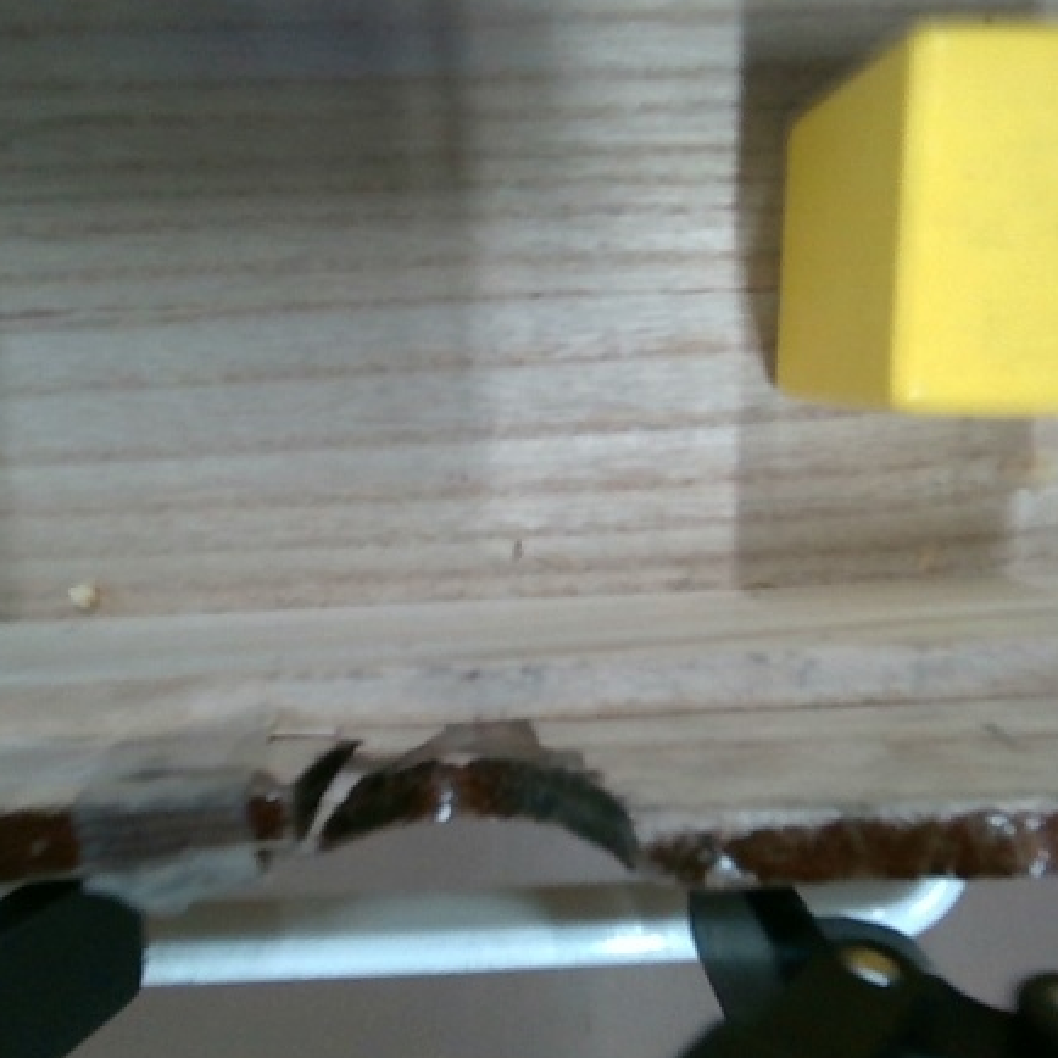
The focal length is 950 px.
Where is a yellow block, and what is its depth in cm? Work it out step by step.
Position in the image: (1015, 193)
Edges: (1009, 25), (1009, 413)
Size in pixels = 413 − 25 = 388 px
Actual size ≈ 5.1 cm
Distance = focal length × actual size / size in pixels = 950 × 5.1 / 388 = 12.5 cm
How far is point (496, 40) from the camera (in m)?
0.165
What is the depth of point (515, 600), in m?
0.177
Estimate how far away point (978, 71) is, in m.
0.122
